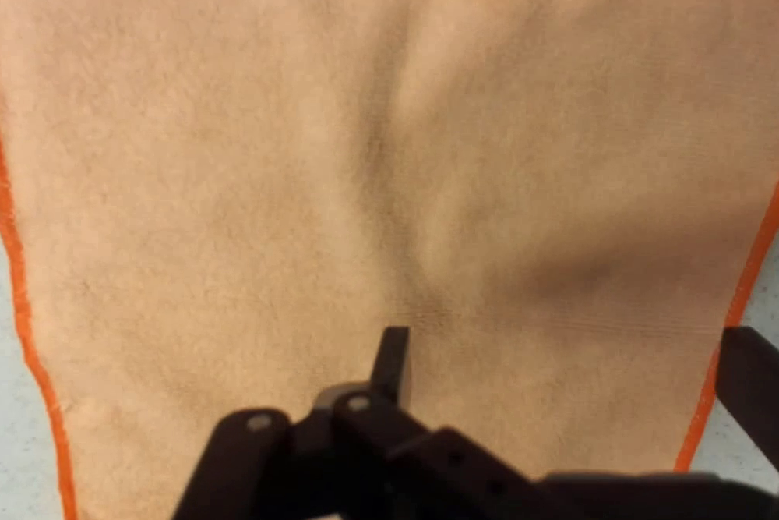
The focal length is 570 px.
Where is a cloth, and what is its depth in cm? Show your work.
Pixel: (206, 228)
Endpoints: (23, 273), (742, 273)
Span in the image = 742 - 23 = 719 px
Physical span ~ 26.7 cm
Depth = focal length * physical span / span in the image = 570 * 26.7 / 719 = 21.2 cm
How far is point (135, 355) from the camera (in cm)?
22.4
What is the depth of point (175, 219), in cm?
20.1
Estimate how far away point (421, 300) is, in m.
0.218
